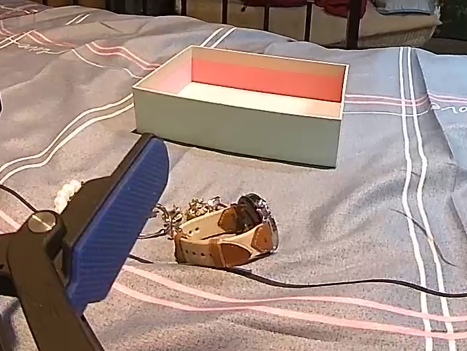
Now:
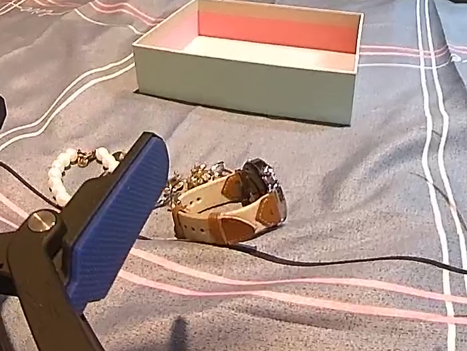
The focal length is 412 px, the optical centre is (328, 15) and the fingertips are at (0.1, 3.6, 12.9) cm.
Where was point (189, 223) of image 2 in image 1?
[190, 248]
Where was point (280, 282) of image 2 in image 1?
[274, 300]
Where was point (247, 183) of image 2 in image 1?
[242, 215]
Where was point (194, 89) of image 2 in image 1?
[190, 131]
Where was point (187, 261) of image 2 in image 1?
[189, 281]
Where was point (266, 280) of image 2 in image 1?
[260, 298]
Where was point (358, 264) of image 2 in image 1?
[343, 286]
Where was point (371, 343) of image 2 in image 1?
out of view
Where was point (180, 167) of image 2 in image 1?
[179, 201]
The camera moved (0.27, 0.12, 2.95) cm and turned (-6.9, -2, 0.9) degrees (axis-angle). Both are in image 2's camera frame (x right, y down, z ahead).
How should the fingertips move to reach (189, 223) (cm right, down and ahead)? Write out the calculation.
Match in image 1: (190, 248)
Lens distortion: too large to triangulate
Depth ≈ 18.1 cm
Right of the camera ≈ -7.0 cm
Down from the camera ≈ 10.5 cm
From the fingertips = (right, down, depth) − fingertips = (-7.0, 10.5, 18.1) − (0.1, 3.6, 12.9) = (-7.1, 6.9, 5.2) cm
Between the fingers? no
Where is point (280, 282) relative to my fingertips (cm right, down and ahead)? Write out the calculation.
Match in image 1: (274, 300)
Lens distortion: too large to triangulate
Depth ≈ 15.7 cm
Right of the camera ≈ -2.2 cm
Down from the camera ≈ 12.1 cm
From the fingertips = (right, down, depth) − fingertips = (-2.2, 12.1, 15.7) − (0.1, 3.6, 12.9) = (-2.3, 8.5, 2.8) cm
Between the fingers? no
